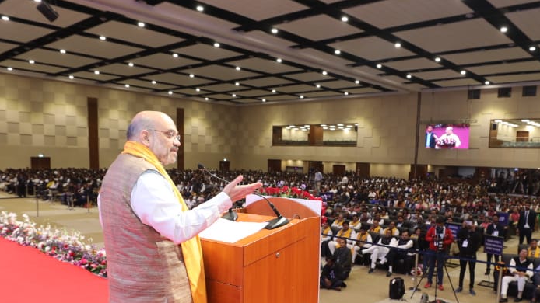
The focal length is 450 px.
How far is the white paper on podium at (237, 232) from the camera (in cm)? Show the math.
Edge pixels: (198, 235), (267, 222)
Real span ≈ 37.6 cm
Apparent span = √((267 − 198)² + (235 − 222)²) = 70 px
Distance = focal length × real span ÷ apparent span = 450 × 37.6 ÷ 70 = 241.7 cm
